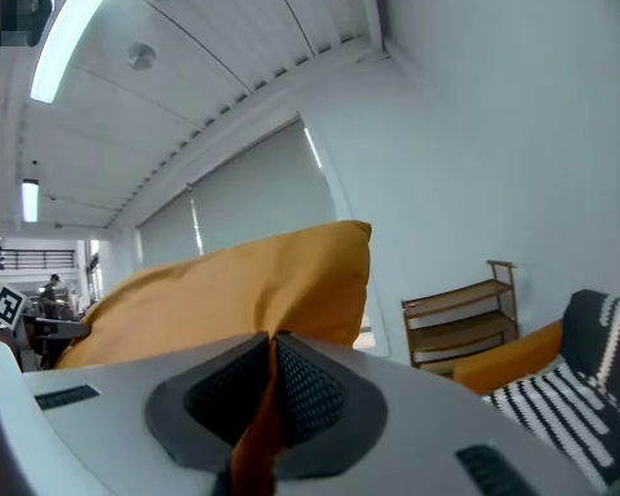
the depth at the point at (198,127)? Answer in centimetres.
175.6 centimetres
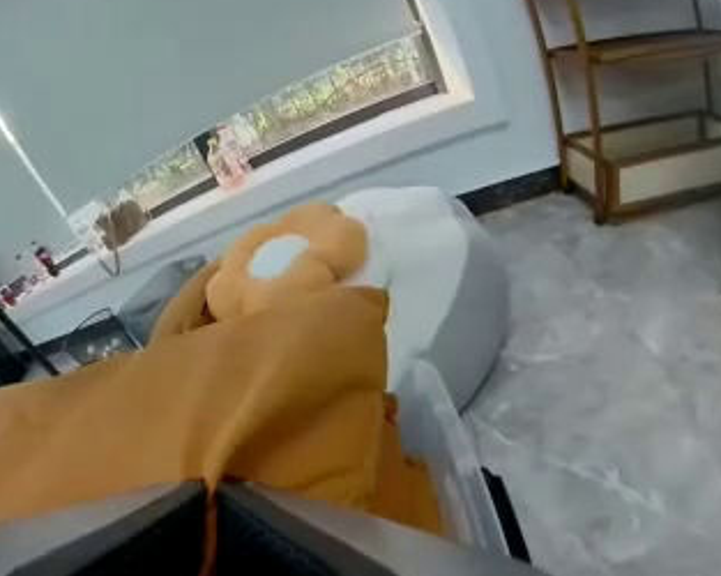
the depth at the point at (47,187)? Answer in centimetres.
116.3 centimetres
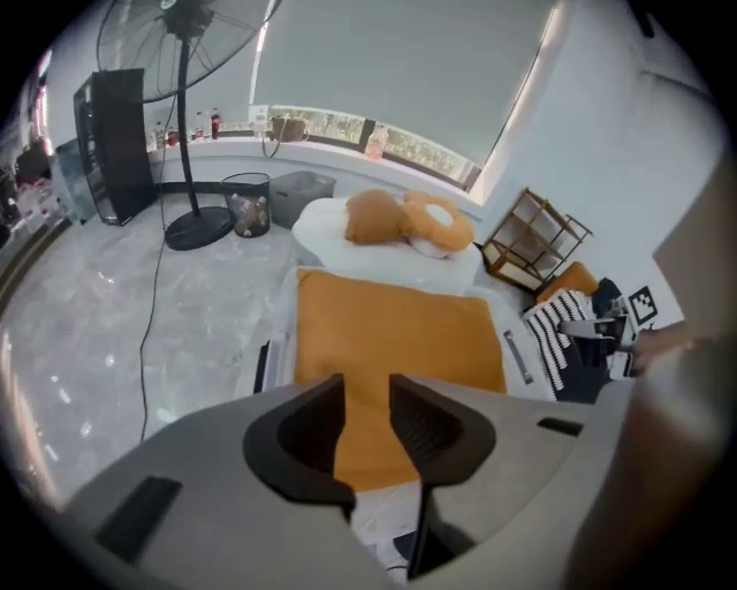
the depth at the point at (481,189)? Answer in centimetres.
107.2 centimetres
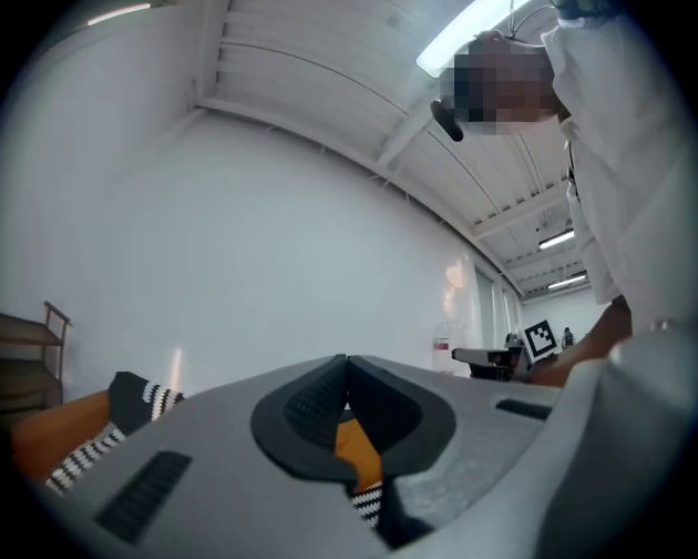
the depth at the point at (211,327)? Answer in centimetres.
70.1 centimetres
